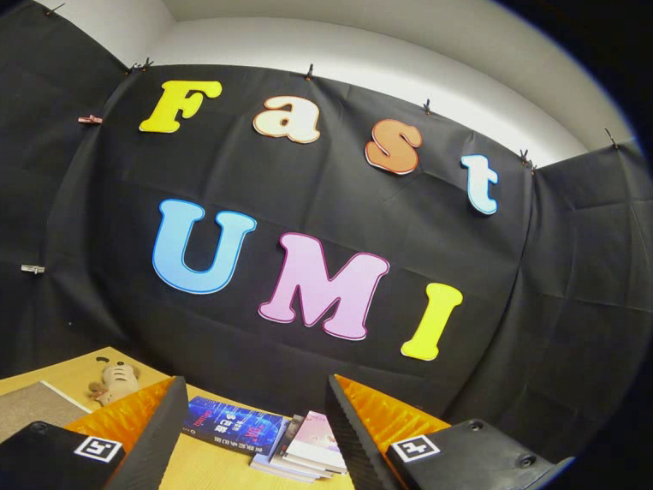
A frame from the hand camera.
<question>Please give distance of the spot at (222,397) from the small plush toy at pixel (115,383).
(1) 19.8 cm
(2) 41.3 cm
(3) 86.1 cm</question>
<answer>2</answer>
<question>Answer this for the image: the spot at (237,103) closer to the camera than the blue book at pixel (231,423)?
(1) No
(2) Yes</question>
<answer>1</answer>
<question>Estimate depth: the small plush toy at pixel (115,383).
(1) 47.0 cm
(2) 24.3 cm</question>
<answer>1</answer>
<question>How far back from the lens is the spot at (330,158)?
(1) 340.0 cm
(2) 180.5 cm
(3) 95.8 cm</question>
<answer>3</answer>
